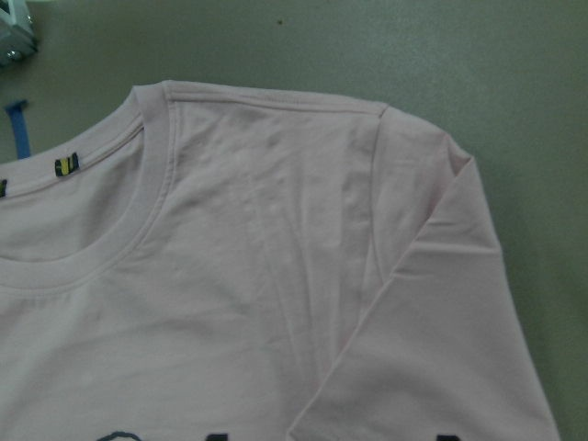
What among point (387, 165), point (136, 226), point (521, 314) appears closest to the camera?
point (521, 314)

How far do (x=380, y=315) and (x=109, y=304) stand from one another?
0.154 m

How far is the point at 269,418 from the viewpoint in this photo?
0.708 feet

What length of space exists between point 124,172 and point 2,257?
0.322 feet

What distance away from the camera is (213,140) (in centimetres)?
25.1

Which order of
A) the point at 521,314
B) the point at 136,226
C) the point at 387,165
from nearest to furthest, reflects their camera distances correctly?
the point at 521,314
the point at 387,165
the point at 136,226

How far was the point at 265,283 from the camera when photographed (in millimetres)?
228

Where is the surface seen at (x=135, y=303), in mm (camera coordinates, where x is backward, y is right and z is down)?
(-243, -91, 48)

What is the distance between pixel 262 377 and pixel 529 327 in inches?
5.20

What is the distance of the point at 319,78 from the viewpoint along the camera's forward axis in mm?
243

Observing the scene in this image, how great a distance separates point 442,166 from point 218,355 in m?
0.154

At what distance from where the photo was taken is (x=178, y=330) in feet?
0.770

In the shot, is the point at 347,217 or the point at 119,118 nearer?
the point at 347,217

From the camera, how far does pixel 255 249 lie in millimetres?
233

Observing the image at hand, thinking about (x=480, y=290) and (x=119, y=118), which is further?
(x=119, y=118)

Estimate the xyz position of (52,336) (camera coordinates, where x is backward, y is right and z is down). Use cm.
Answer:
(-25.1, -14.3, 7.0)

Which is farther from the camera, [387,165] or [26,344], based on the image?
[26,344]

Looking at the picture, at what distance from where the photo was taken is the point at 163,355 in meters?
0.234

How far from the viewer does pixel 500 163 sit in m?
0.213

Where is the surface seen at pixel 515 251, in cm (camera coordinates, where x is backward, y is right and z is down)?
(-20.4, 10.6, 1.5)

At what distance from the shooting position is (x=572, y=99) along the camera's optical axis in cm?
21.0

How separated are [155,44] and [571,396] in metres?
0.298

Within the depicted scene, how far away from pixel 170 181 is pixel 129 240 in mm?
42
